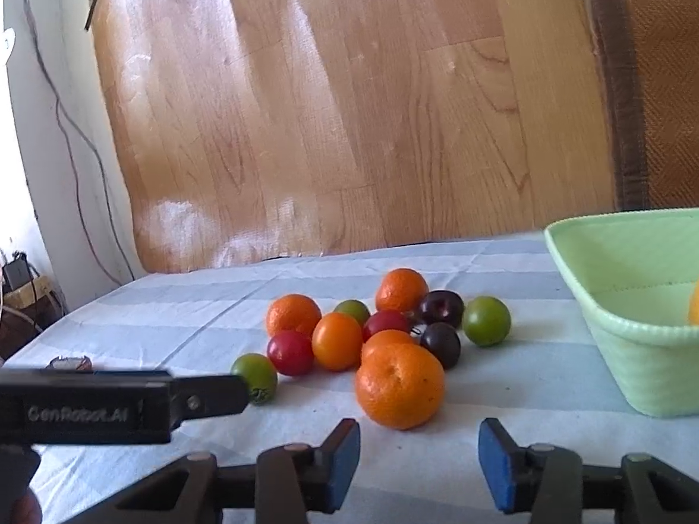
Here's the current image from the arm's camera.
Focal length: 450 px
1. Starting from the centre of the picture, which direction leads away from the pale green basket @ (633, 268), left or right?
left
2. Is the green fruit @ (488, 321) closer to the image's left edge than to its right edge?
no
